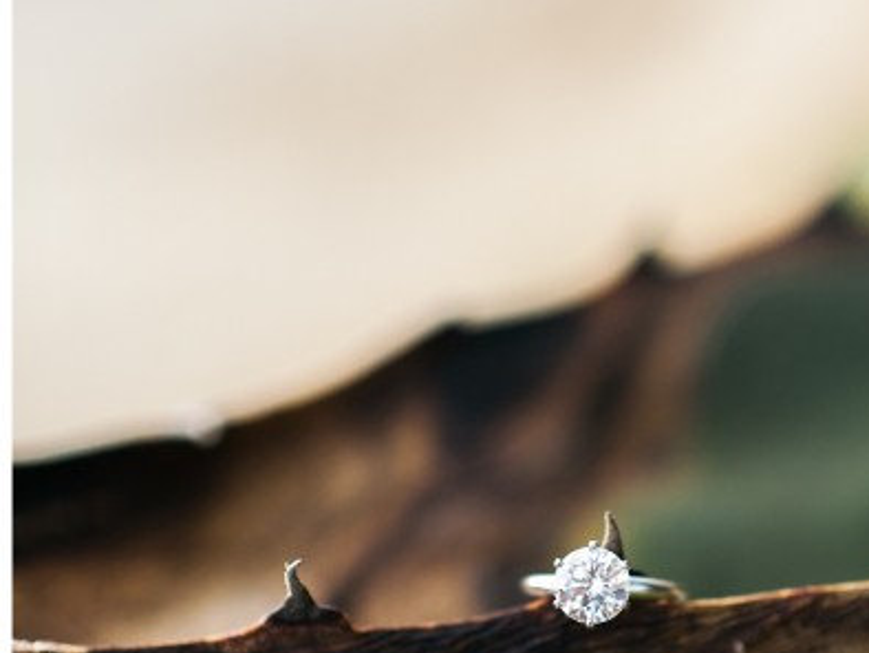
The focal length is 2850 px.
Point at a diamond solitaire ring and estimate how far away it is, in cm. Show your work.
Pixel: (596, 581)
Endpoints: (521, 585), (680, 587)
Span in the image = √((680 - 521)² + (587 - 585)²) = 159 px
Real span ≈ 1.7 cm
Depth = focal length × real span / span in the image = 2850 × 1.7 / 159 = 30.5 cm
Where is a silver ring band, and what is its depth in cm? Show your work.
Pixel: (634, 587)
Endpoints: (521, 583), (687, 594)
Span in the image = √((687 - 521)² + (594 - 583)²) = 166 px
Real span ≈ 1.9 cm
Depth = focal length × real span / span in the image = 2850 × 1.9 / 166 = 32.6 cm
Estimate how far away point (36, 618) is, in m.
0.34
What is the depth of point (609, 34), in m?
0.40
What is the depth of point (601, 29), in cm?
40.3
